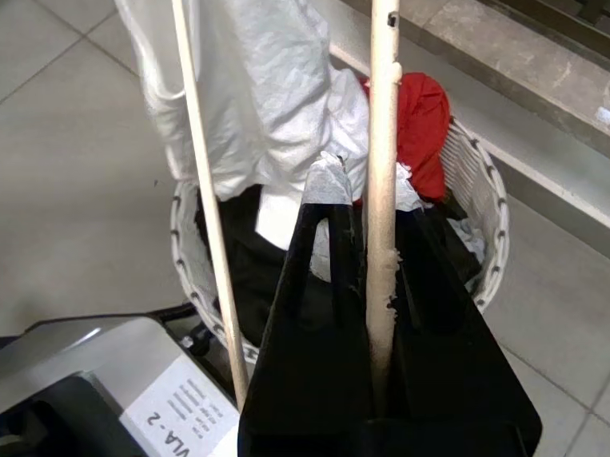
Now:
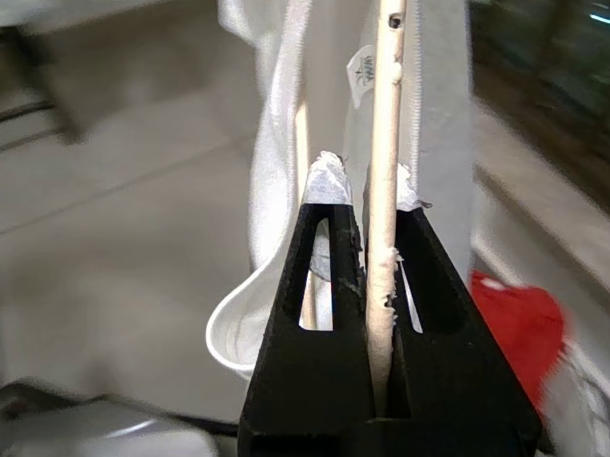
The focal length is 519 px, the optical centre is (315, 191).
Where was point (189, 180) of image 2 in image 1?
[46, 94]
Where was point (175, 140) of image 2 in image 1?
[12, 56]
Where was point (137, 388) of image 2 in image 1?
[76, 310]
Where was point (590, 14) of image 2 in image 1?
out of view
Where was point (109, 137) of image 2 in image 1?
out of view
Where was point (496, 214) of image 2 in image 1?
[363, 26]
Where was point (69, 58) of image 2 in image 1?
out of view
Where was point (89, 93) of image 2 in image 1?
out of view
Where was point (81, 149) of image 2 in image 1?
out of view
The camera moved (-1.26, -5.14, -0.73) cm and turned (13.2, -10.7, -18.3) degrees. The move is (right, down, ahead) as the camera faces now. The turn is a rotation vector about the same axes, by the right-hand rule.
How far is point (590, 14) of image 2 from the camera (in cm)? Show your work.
Same point in image 1: out of view, so can't triangulate
Depth ≈ 71.3 cm
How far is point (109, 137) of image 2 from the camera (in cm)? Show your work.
Same point in image 1: out of view, so can't triangulate
Depth ≈ 124.5 cm
